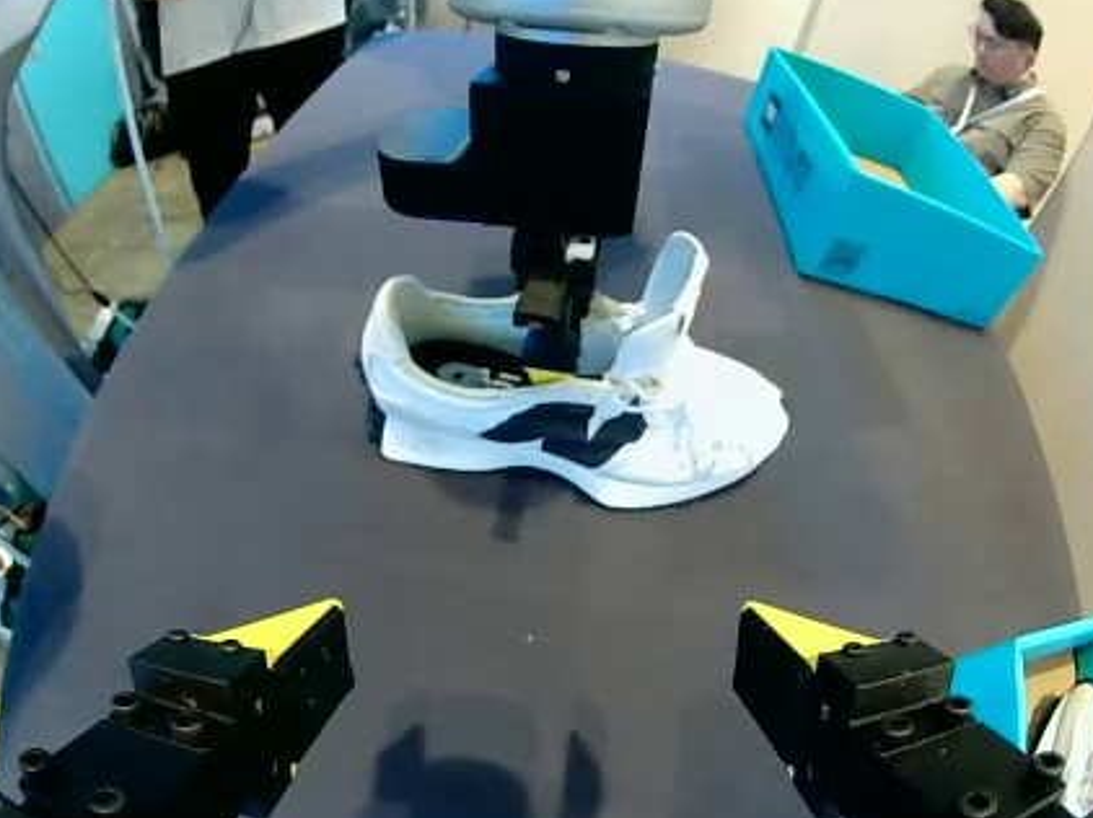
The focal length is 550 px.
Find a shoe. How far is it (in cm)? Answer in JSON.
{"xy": [659, 423], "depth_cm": 33.2}
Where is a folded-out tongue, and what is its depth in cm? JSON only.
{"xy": [653, 340], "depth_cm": 28.3}
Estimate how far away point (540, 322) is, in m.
0.21
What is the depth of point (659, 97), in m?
0.73
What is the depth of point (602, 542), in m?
0.35
